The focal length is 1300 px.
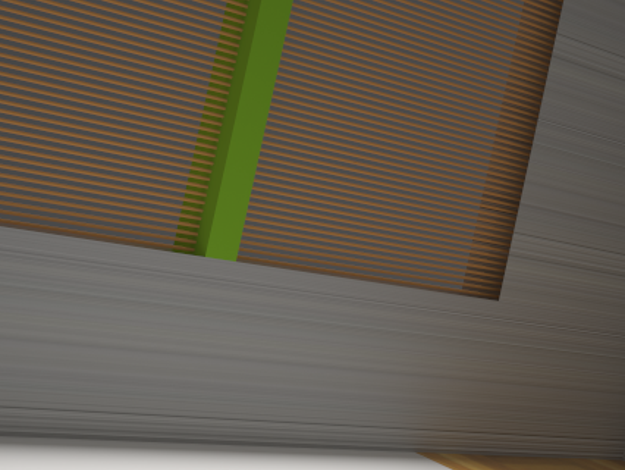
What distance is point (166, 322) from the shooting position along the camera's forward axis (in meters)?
4.53

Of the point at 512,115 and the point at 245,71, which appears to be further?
the point at 512,115

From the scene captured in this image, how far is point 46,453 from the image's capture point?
163 inches

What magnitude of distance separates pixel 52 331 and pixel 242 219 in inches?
31.6

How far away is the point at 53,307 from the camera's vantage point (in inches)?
167

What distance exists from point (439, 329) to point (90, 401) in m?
1.59

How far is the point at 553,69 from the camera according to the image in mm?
5511

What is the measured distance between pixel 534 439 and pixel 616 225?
1.04 meters

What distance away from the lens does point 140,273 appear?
443 centimetres

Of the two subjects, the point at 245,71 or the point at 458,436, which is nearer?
the point at 245,71

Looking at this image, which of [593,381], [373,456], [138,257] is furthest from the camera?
[593,381]

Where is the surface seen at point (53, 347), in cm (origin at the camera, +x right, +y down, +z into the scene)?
(-84, 36, 428)

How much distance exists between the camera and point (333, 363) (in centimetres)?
503

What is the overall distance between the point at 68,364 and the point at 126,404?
0.28 meters

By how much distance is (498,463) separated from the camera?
5.53 m

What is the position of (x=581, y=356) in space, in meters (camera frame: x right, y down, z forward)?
(1.23, 0.55, 5.95)

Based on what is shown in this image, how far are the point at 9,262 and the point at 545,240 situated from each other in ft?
8.20

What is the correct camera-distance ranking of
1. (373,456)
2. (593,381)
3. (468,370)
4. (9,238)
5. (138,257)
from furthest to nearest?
1. (593,381)
2. (468,370)
3. (373,456)
4. (138,257)
5. (9,238)

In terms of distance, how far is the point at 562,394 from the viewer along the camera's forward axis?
5.91 metres

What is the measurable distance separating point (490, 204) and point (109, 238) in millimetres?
1989

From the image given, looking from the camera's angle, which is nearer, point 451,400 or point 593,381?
point 451,400

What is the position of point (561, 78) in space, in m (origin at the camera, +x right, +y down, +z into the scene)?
(1.07, -0.67, 5.55)

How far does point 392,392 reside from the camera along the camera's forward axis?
5.25 metres
